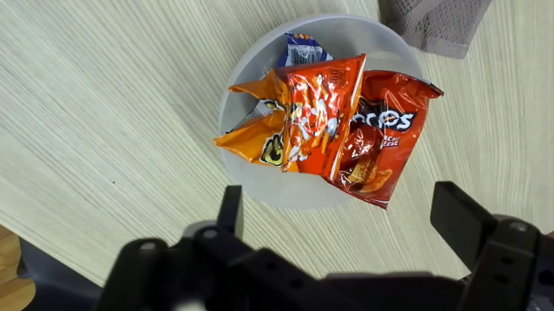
Comparing how far the chip bags @ (336, 128) and the point at (540, 23) are from the camera, the nearer is the chip bags @ (336, 128).
Comparing how far the point at (307, 297) and the point at (9, 130) are from the camera, the nearer is the point at (307, 297).
Comparing how far the point at (251, 17) and the point at (466, 256) are from the camera, the nearer is the point at (466, 256).
In this image, the depth of the point at (53, 139) is roughly 14.4 in.
The point at (72, 72) sits 13.2 in from the camera.
